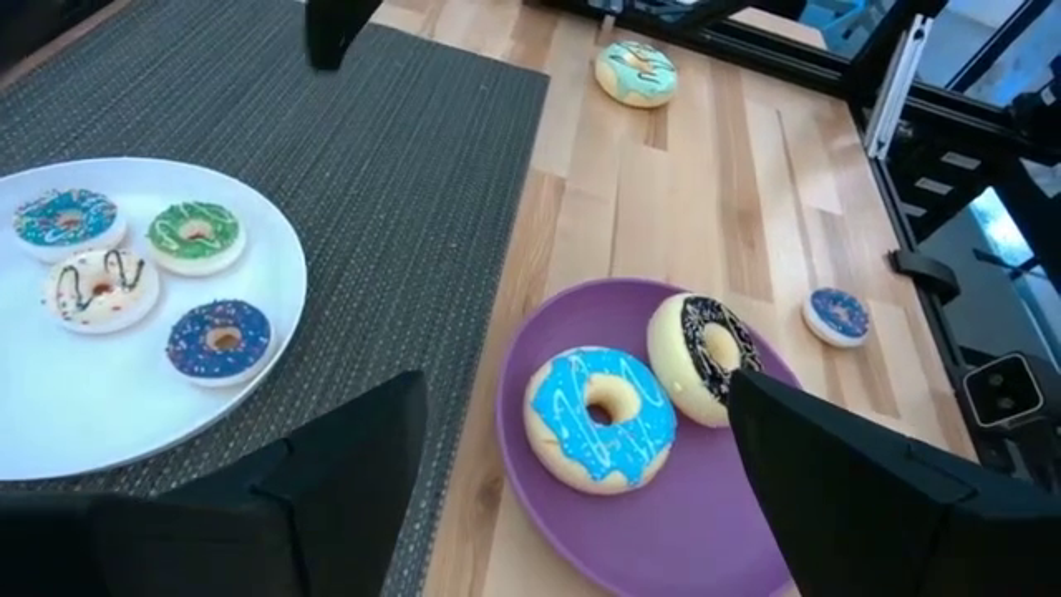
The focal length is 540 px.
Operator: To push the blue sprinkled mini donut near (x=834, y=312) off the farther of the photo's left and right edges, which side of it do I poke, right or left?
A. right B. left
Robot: A
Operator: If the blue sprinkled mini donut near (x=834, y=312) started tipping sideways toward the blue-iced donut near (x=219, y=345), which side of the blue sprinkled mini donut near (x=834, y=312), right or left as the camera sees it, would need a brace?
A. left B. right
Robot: A
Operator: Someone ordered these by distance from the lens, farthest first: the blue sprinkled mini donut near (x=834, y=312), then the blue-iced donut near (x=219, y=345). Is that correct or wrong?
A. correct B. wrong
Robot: A
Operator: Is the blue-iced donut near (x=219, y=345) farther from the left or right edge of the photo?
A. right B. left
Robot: A
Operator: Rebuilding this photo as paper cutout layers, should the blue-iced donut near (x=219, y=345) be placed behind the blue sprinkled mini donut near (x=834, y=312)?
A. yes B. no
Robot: B
